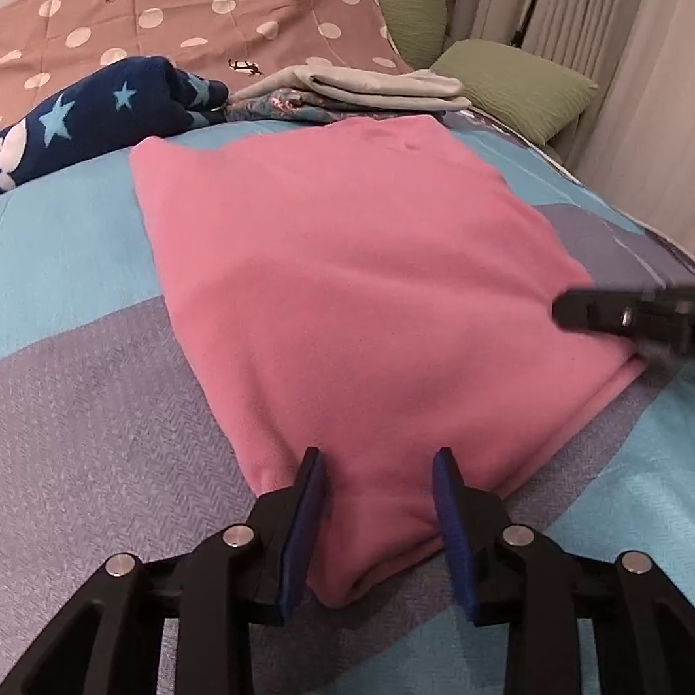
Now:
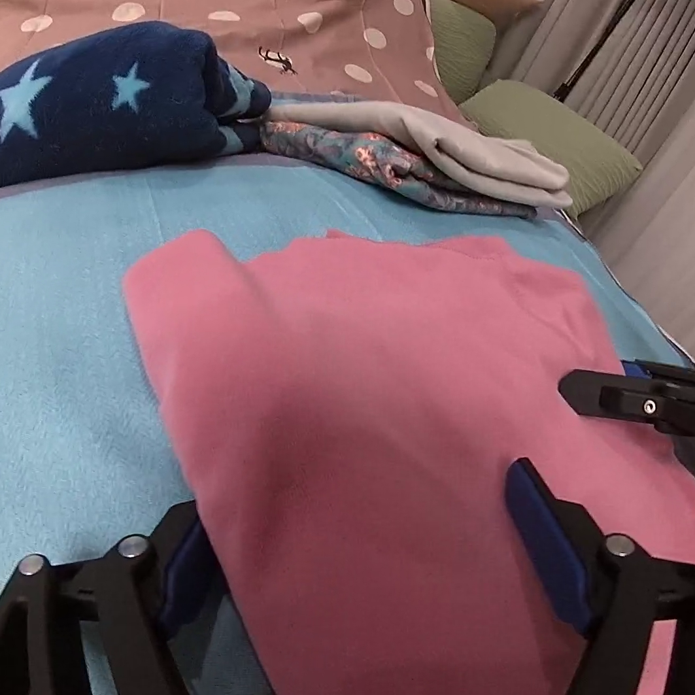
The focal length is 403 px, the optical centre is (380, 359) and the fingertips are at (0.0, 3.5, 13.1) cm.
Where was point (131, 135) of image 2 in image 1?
[130, 122]
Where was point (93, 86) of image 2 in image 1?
[102, 101]
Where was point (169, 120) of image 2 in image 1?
[151, 109]
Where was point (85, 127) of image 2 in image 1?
[101, 124]
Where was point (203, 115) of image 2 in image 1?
[171, 103]
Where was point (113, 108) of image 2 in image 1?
[117, 110]
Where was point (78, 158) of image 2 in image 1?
[98, 144]
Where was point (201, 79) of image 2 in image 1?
[166, 83]
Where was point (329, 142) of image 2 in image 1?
[258, 102]
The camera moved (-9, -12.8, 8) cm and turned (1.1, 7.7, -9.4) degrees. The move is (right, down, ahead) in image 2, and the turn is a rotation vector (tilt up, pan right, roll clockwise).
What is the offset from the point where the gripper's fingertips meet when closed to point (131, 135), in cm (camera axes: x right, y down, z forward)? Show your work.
Match in image 1: (130, 122)
Lens distortion: too large to triangulate
Depth ≈ 16.6 cm
Right of the camera ≈ -13.8 cm
Down from the camera ≈ -12.5 cm
From the fingertips = (right, down, depth) − fingertips = (-13.8, -12.5, 16.6) − (0.0, 3.5, 13.1) = (-13.8, -16.0, 3.5) cm
Between the fingers? no
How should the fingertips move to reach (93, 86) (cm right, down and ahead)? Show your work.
Match in image 1: (102, 101)
Lens distortion: too large to triangulate
Depth ≈ 14.1 cm
Right of the camera ≈ -16.0 cm
Down from the camera ≈ -15.2 cm
From the fingertips = (right, down, depth) − fingertips = (-16.0, -15.2, 14.1) − (0.0, 3.5, 13.1) = (-16.0, -18.7, 1.0) cm
Between the fingers? no
